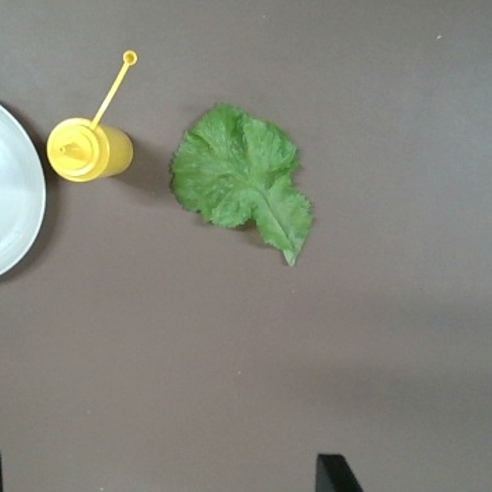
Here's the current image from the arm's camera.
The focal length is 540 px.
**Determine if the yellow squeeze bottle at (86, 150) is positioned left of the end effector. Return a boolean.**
True

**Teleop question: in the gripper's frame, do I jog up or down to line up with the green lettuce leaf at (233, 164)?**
up

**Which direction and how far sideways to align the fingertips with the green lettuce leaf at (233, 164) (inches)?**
right by 1.9

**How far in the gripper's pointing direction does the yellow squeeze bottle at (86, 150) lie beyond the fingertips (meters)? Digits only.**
0.242

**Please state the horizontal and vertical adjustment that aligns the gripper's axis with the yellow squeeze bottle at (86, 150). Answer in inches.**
left by 2.7 / up by 4.7

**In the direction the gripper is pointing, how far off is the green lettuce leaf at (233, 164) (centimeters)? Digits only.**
37.3

